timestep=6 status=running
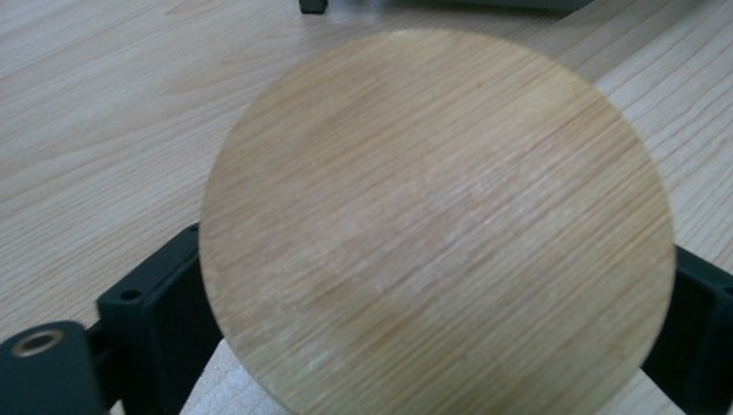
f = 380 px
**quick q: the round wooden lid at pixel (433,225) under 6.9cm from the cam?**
yes

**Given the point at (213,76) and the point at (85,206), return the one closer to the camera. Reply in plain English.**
Looks like the point at (85,206).

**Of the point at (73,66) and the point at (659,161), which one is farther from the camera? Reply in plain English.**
The point at (73,66), it's more distant.

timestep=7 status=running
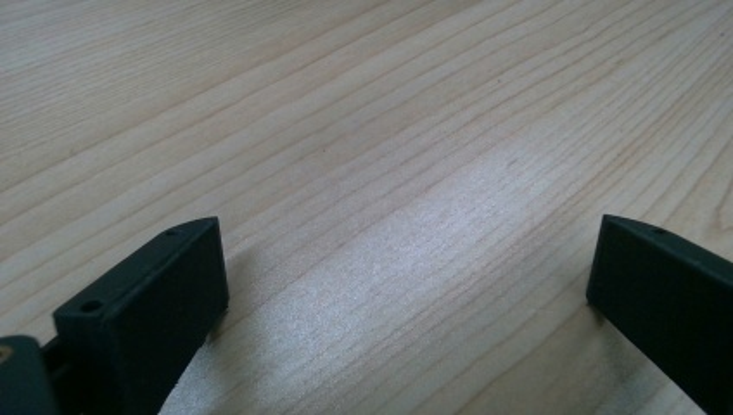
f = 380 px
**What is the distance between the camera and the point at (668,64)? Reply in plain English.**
That's 15.9cm.

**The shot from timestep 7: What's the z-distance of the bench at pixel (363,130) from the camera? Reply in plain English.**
About 14.1cm from the camera.

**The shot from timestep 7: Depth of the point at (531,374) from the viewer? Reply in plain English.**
The camera is 10.5cm from the point at (531,374).

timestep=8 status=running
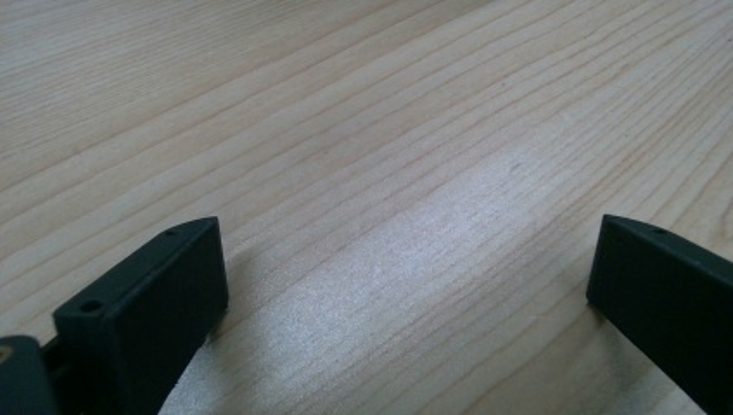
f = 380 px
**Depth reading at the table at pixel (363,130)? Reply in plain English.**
14.1cm from the camera.

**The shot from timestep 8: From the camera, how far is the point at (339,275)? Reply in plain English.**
11.6cm from the camera.

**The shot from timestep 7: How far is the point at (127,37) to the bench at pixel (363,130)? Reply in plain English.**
Looks like 11.6cm.

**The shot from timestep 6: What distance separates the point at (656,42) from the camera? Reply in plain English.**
Approximately 16.2cm.

